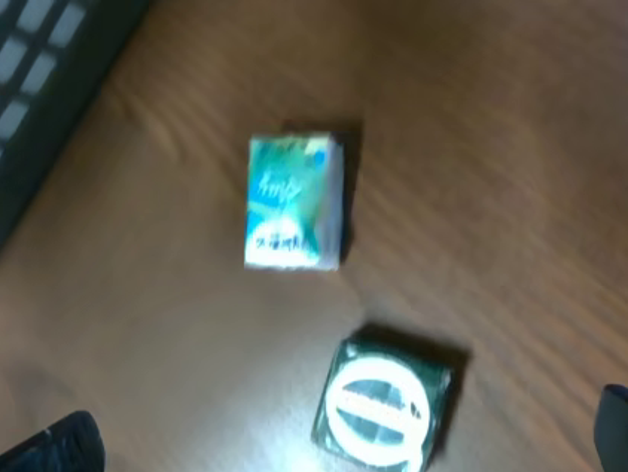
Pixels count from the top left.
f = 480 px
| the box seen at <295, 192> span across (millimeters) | 54 |
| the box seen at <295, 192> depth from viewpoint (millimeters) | 266 |
